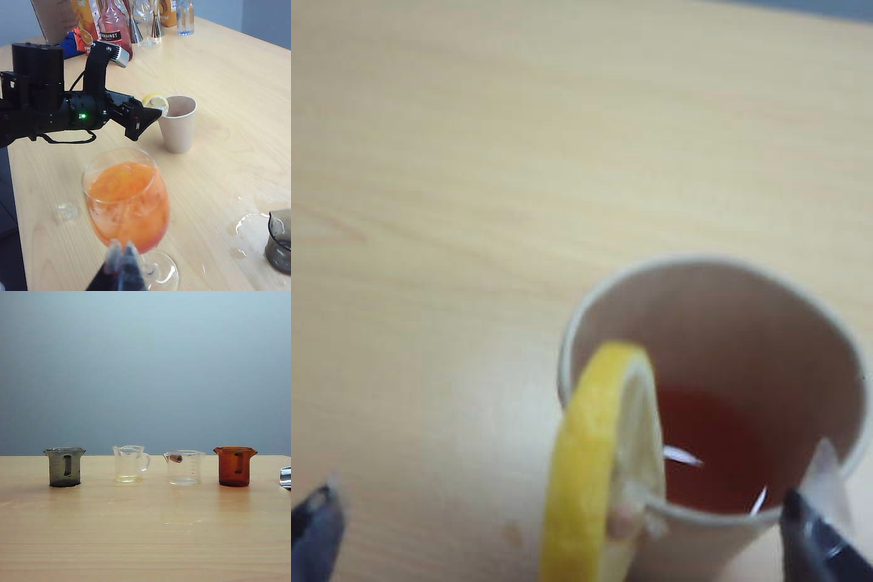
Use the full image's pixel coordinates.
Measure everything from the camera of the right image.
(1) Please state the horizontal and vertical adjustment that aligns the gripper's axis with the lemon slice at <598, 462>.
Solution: 0.7 centimeters to the right, 1.0 centimeters up
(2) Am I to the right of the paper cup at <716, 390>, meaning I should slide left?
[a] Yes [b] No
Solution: [b]
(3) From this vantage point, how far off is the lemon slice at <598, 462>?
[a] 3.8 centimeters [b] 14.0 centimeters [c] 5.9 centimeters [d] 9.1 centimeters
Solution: [d]
